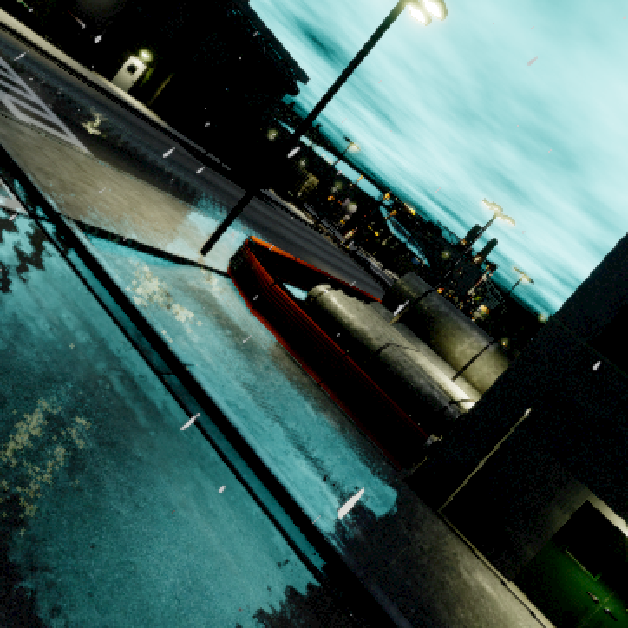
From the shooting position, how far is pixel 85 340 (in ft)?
29.3

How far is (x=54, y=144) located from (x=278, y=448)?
10990mm

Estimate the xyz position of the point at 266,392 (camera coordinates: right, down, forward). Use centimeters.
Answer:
(-102, 171, 1252)

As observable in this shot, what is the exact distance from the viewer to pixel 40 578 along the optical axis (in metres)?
5.18

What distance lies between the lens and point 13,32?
2811cm

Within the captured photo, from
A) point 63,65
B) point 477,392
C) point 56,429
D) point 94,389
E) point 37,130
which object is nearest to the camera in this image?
point 56,429

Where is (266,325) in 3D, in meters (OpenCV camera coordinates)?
(-1.28, 0.27, 15.56)

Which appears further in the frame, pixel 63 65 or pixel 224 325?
pixel 63 65

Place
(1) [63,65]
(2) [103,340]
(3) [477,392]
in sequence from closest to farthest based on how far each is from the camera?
1. (2) [103,340]
2. (3) [477,392]
3. (1) [63,65]

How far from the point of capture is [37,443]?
21.2 ft

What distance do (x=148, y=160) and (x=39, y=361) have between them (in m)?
19.7

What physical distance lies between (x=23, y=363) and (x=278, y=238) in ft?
89.0

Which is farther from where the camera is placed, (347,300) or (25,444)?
(347,300)

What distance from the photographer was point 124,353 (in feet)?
30.9

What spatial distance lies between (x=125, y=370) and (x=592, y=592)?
10.4 meters

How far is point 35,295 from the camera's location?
29.6ft

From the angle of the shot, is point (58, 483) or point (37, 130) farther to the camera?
point (37, 130)

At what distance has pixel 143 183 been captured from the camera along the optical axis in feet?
63.7

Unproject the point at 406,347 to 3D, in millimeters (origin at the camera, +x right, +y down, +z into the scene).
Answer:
(2909, 1010, 17131)

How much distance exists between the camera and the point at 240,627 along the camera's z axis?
6.26 m

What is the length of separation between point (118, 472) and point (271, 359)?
23.2 feet

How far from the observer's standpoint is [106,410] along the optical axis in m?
7.83

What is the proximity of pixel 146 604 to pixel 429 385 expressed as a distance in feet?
33.9
